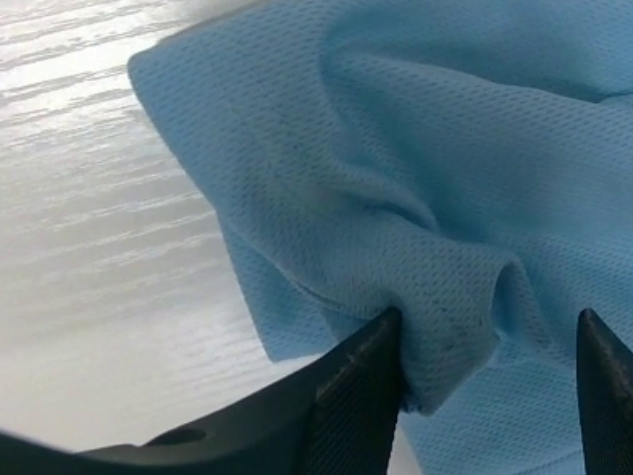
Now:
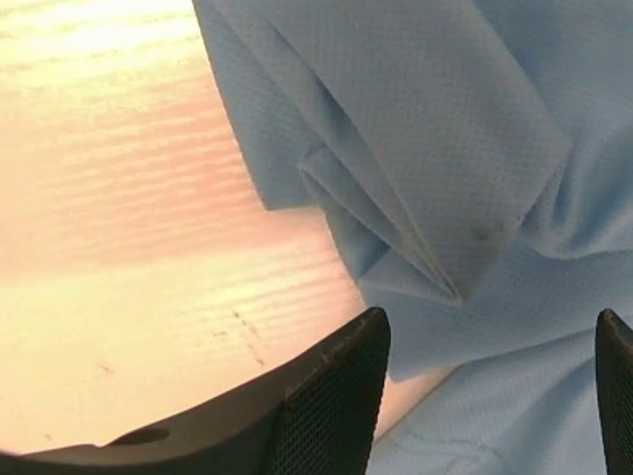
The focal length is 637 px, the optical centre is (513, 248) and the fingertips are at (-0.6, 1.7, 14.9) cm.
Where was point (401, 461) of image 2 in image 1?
out of view
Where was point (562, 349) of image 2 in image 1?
[560, 467]
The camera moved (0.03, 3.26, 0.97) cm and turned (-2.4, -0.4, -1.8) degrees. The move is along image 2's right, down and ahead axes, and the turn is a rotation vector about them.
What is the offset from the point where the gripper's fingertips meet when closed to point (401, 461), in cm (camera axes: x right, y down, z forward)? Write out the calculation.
Match in image 1: out of view, so can't triangulate
Estimated depth ≈ 21.0 cm
Right of the camera = (x − centre x) × depth ÷ focal length = (401 − 513) × 21.0 ÷ 637 = -3.7 cm
Down from the camera = (y − centre y) × depth ÷ focal length = (461 − 248) × 21.0 ÷ 637 = 7.0 cm
Offset = (right, down, depth) − fingertips = (-3.7, 7.0, 21.0) − (-0.6, 1.7, 14.9) = (-3.1, 5.3, 6.1) cm
If I closed now, would that point be between the fingertips? no
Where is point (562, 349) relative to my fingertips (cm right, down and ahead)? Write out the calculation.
Match in image 1: (560, 467)
Lens distortion: small
Corrected for the turn = (560, 467) rotated by (2.4, 0.4, 1.8) degrees = (557, 439)
Disparity in y = 439 − 349 = 90 px
Pixels from centre = 439 − 248 = 191 px
Depth = (focal length × move down − pixels from centre × move ahead) ÷ disparity = (637 × 3.26 − 191 × 0.97) ÷ 90 = (2076.62 − 185.27) ÷ 90 = 1891.35 ÷ 90 = 21.0 cm
Right of the camera = (x − centre x) × depth ÷ focal length = (562 − 513) × 21.0 ÷ 637 = 1.6 cm
Down from the camera = (y − centre y) × depth ÷ focal length = (349 − 248) × 21.0 ÷ 637 = 3.3 cm
Offset = (right, down, depth) − fingertips = (1.6, 3.3, 21.0) − (-0.6, 1.7, 14.9) = (2.2, 1.6, 6.1) cm
If I closed now, would that point be between the fingertips? no
